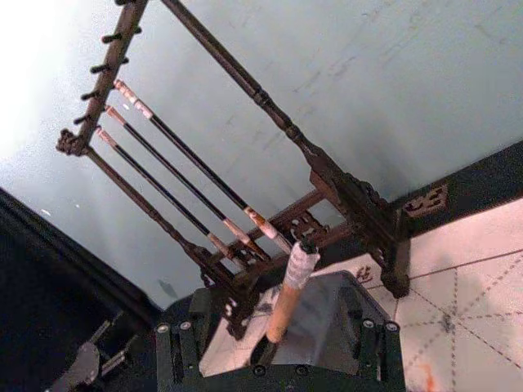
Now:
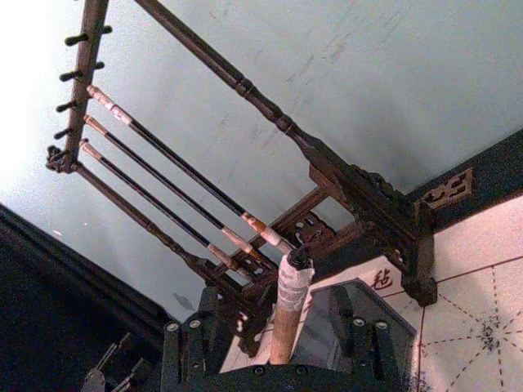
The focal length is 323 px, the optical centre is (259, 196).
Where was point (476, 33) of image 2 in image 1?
[460, 71]
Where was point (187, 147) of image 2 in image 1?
[191, 141]
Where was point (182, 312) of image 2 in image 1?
[165, 299]
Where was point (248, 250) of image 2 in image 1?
[246, 241]
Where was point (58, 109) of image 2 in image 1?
[82, 98]
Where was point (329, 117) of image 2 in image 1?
[328, 127]
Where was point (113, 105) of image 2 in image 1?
[137, 100]
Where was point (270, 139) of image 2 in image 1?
[272, 141]
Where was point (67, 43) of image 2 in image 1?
[103, 41]
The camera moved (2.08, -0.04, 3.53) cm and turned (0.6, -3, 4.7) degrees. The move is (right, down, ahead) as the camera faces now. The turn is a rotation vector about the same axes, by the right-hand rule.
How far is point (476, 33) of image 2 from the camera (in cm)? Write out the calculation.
Match in image 1: (460, 71)
Lens distortion: small
Corrected for the turn = (460, 71) rotated by (-0.6, 3, -4.7) degrees = (472, 53)
Parallax in y = 53 - 33 = 20 px
Pixels from centre = 53 - 196 = -143 px
Depth = (focal length * move down - pixels from centre * move ahead) / parallax = (323 * (-0.04) - (-143) * 3.53) / 20 = (-12.92 - (-504.79)) / 20 = 491.87 / 20 = 24.6 cm
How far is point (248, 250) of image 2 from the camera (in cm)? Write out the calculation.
Match in image 1: (246, 241)
Lens distortion: small
Corrected for the turn = (246, 241) rotated by (-0.6, 3, -4.7) degrees = (267, 245)
Parallax in x = 267 - 248 = 19 px
Pixels from centre = 267 - 259 = 8 px
Depth = (focal length * move right - pixels from centre * move ahead) / parallax = (323 * 2.08 - 8 * 3.53) / 19 = (671.84 - 28.24) / 19 = 643.6 / 19 = 33.9 cm
